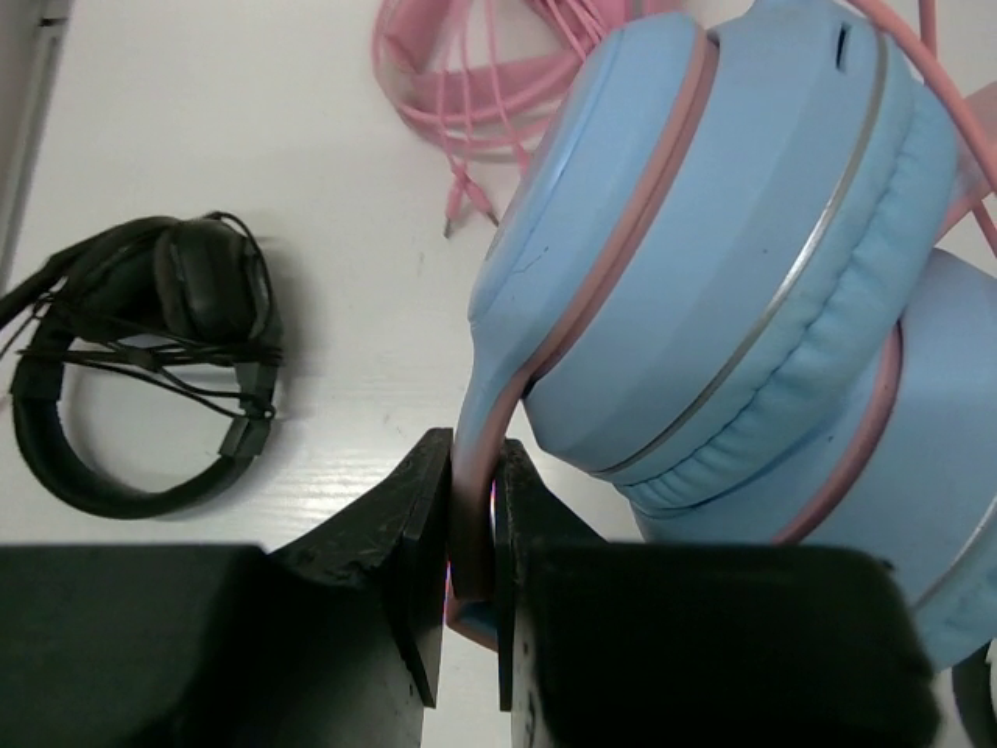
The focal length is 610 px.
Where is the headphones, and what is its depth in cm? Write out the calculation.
Location: (178, 281)
Edges: (127, 223), (165, 512)
Span in the image = √((165 − 127)² + (512 − 223)²) = 291 px
Actual span ≈ 16.9 cm
Distance from the camera = focal length × actual span / span in the image = 610 × 16.9 / 291 = 35.4 cm
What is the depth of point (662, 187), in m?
0.086
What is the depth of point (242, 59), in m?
0.454
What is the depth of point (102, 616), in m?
0.031
